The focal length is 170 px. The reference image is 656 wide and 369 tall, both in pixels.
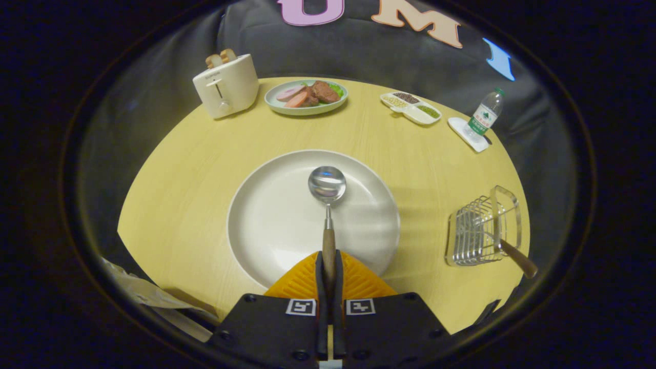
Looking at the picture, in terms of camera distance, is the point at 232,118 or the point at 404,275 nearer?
the point at 404,275

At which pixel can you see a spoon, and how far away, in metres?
(327, 192), 0.200 metres

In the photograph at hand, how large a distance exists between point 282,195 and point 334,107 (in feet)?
0.841

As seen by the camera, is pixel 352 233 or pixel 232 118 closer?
pixel 352 233

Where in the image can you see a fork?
(514, 256)

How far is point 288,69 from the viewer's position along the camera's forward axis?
532 millimetres

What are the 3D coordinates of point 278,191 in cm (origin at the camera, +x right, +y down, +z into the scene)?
(-7.6, 0.0, 23.4)

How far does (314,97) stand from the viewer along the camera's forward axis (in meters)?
0.351

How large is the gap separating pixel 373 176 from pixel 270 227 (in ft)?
0.531

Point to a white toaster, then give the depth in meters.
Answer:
(226, 86), 0.254 meters

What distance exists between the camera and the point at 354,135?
31.1 cm

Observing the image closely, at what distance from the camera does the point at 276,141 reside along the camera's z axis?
0.300 metres

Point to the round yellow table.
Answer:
(169, 179)

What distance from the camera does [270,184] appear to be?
0.239 meters

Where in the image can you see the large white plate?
(266,215)

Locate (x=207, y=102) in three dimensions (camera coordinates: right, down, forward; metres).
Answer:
(-0.310, -0.257, 0.274)

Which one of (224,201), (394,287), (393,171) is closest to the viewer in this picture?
(394,287)

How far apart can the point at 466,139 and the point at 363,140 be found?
0.311m

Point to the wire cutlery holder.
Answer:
(474, 235)

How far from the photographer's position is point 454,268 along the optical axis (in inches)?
7.15

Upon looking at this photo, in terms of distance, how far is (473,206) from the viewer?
17.8cm

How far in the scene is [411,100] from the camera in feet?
1.297

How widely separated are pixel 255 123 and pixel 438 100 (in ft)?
2.264
